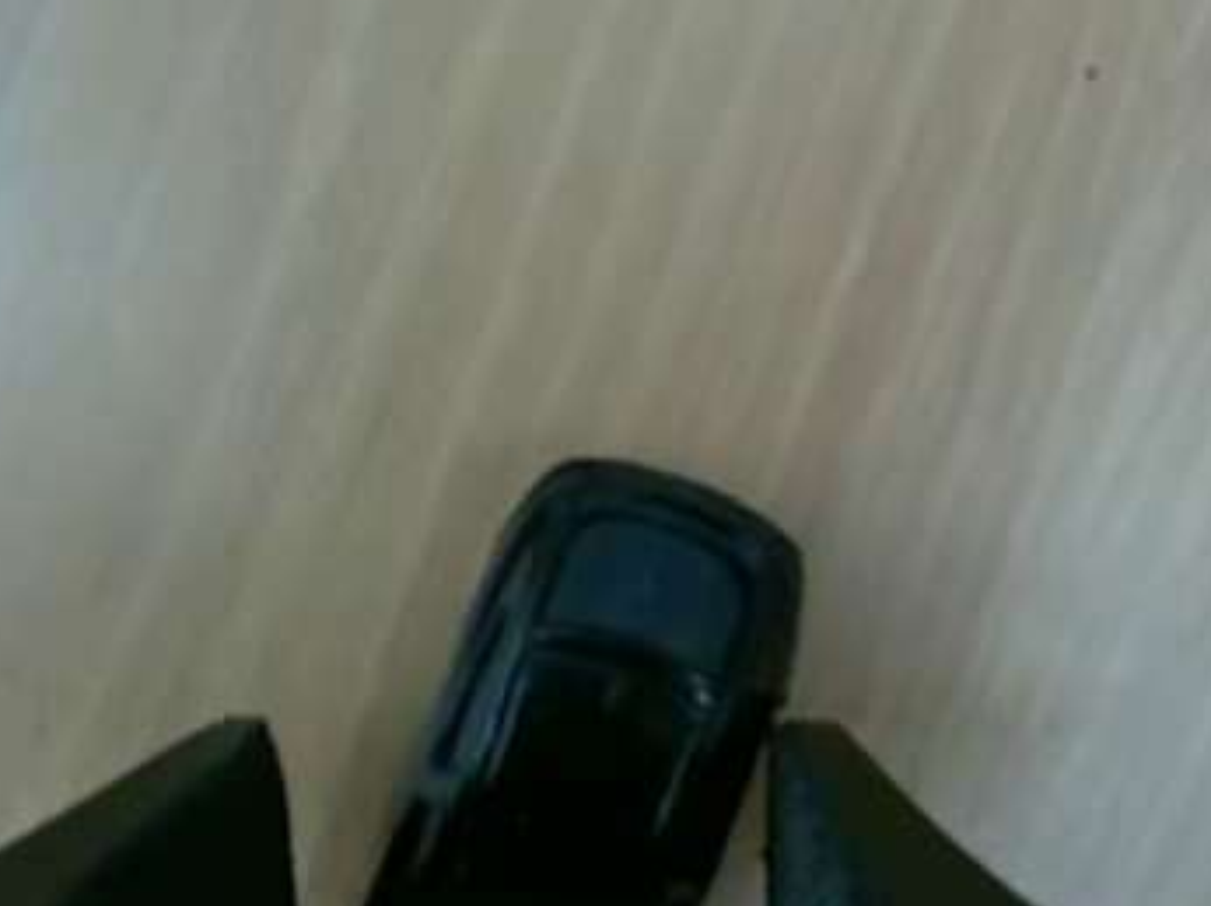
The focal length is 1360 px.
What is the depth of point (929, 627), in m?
0.132
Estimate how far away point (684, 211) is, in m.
0.131
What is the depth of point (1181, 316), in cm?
13.3
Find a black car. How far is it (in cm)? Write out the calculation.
Position in the image: (614, 694)
Opposite edges: (411, 782), (702, 893)
Size in the image = √((702 − 411)² + (893 − 782)²) = 311 px
Physical size ≈ 2.7 cm
Distance = focal length × physical size ÷ size in the image = 1360 × 2.7 ÷ 311 = 11.8 cm
